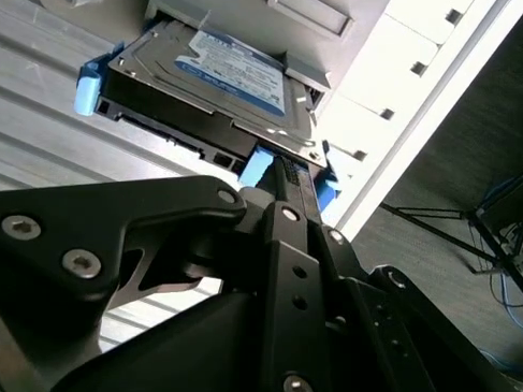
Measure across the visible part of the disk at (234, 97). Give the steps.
Actual size ~ 9.9 cm
Edge pixels: (115, 58), (312, 123)
Apparent size = sqrt((312 - 115)**2 + (123 - 58)**2) = 207 px
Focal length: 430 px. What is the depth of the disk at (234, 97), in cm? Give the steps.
Depth = focal length * actual size / apparent size = 430 * 9.9 / 207 = 20.6 cm
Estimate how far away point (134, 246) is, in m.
0.09
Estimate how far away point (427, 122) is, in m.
0.34
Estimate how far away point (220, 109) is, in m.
0.18
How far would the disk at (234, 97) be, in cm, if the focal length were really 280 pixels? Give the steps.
Depth = focal length * actual size / apparent size = 280 * 9.9 / 207 = 13.4 cm
